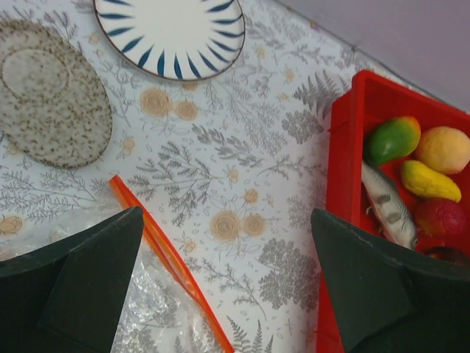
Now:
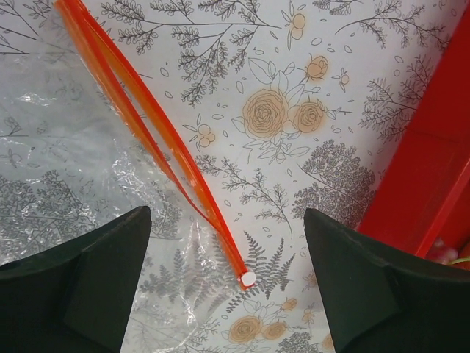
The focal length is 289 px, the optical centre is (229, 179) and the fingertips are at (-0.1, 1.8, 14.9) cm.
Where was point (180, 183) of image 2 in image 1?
[176, 274]
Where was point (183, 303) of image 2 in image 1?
out of view
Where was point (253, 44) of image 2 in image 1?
[210, 188]
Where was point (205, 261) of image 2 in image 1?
[200, 346]
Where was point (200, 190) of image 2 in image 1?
[190, 282]
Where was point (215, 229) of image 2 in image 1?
[204, 312]
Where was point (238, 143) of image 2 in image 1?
[210, 247]
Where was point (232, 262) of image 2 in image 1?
[222, 345]
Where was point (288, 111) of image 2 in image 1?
[239, 223]
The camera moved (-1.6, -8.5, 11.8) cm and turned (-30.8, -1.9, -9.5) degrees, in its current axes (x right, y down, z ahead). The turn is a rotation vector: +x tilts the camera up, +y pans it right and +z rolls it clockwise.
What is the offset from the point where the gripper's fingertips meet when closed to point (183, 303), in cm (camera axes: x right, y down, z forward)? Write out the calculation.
Match in image 1: out of view, so can't triangulate
Depth by eye ~ 28.0 cm
Right of the camera = (x - centre x) * depth / focal length = (183 - 229) * 28.0 / 289 = -4.5 cm
Down from the camera = (y - centre y) * depth / focal length = (303 - 179) * 28.0 / 289 = 12.0 cm
Offset = (right, down, depth) - fingertips = (-4.5, 12.0, 28.0) - (-0.1, 1.8, 14.9) = (-4.4, 10.2, 13.1) cm
Between the fingers? no
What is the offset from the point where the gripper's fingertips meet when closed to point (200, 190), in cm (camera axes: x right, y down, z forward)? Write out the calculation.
Match in image 1: (190, 282)
Lens distortion: small
With the camera's turn undone = (190, 282) rotated by (30.8, 1.9, 9.5) degrees = (198, 116)
Disparity in y = 116 - 190 = -74 px
Pixels from centre = 116 - 179 = -63 px
Depth = (focal length * move down - pixels from centre * move ahead) / disparity = (289 * (-8.5) - (-63) * 11.8) / (-74) = (-2456.5 - (-743.4)) / (-74) = -1713.1 / (-74) = 23.1 cm
Right of the camera = (x - centre x) * depth / focal length = (200 - 229) * 23.1 / 289 = -2.3 cm
Down from the camera = (y - centre y) * depth / focal length = (190 - 179) * 23.1 / 289 = 0.9 cm
Offset = (right, down, depth) - fingertips = (-2.3, 0.9, 23.1) - (-0.1, 1.8, 14.9) = (-2.2, -0.9, 8.2) cm
Between the fingers? no
